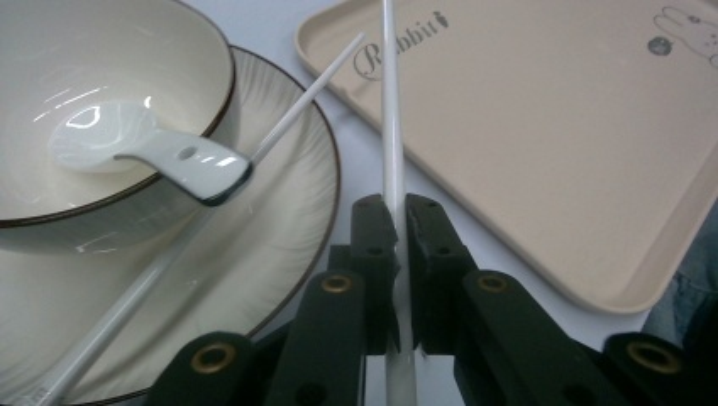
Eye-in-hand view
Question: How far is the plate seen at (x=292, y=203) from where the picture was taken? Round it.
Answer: Approx. 18 cm

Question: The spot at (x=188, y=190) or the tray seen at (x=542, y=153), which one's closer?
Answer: The spot at (x=188, y=190)

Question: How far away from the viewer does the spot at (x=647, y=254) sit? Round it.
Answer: Approx. 21 cm

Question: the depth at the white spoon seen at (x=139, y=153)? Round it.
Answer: Approx. 12 cm

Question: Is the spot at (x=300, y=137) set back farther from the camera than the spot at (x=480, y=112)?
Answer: No

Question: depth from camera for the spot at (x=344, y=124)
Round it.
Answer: Approx. 23 cm

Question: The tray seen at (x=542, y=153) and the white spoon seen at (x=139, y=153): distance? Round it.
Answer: Approx. 22 cm

